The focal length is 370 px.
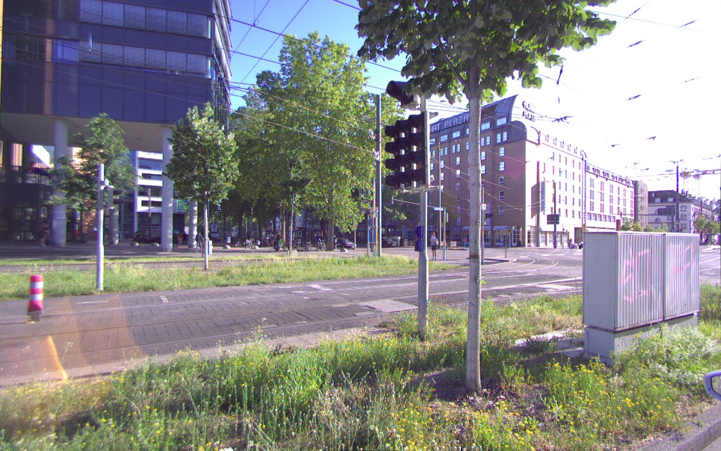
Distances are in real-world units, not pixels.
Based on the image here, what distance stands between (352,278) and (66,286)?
8360 mm

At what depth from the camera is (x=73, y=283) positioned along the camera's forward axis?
10024 millimetres

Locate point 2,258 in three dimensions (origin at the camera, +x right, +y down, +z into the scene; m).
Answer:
(-20.15, 1.59, 20.62)

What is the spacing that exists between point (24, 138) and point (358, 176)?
32431 millimetres

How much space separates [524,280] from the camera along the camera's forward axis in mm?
13574

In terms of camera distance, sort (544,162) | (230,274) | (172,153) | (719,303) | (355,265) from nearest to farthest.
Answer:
1. (719,303)
2. (230,274)
3. (172,153)
4. (355,265)
5. (544,162)

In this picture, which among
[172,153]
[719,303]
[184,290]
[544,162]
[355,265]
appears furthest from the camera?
[544,162]

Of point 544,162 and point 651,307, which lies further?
point 544,162

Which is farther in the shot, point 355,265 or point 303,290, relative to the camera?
point 355,265

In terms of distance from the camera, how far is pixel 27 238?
2898 centimetres

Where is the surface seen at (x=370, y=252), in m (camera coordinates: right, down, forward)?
(0.40, 1.38, 21.83)

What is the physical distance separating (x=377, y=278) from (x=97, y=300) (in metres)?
8.37

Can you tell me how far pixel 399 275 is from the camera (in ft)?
48.7

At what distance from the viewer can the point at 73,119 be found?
2919 cm

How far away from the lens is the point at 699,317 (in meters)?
6.45

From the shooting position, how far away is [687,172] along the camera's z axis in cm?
2369

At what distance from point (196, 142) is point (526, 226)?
67841mm

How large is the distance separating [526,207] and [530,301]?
66.5 metres

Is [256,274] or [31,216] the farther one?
[31,216]

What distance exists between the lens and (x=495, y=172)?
242ft

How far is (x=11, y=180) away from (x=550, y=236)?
3245 inches

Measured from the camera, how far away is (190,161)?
1432cm

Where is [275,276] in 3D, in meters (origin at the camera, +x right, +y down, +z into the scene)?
(-3.07, 1.62, 12.95)
